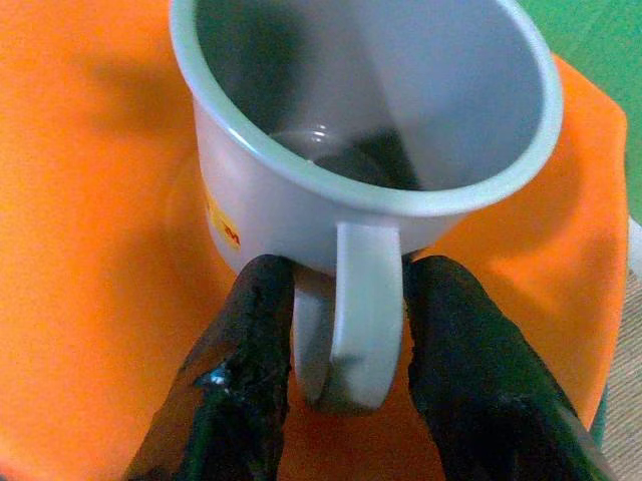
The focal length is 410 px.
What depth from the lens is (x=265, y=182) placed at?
74 millimetres

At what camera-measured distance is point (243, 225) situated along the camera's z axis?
0.316ft

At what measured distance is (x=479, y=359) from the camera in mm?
65

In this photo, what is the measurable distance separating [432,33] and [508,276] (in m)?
0.08

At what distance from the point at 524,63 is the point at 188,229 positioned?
0.331 feet

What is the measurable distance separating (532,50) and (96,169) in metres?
0.12

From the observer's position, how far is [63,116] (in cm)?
12.1

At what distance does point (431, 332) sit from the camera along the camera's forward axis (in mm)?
77

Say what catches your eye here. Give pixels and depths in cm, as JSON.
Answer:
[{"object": "gray cup", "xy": [371, 150], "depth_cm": 14.8}]

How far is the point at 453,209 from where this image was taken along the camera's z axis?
0.241ft

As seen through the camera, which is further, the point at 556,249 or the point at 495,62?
the point at 556,249

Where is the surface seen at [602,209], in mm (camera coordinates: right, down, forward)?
(100, -9, 144)

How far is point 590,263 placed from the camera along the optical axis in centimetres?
13.6

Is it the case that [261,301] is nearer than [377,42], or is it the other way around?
[261,301]

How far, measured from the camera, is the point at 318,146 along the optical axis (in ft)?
0.49

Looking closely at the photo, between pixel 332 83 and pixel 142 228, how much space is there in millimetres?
76

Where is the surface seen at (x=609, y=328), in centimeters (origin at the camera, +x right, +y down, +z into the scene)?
(8.9, 2.9, 12.5)
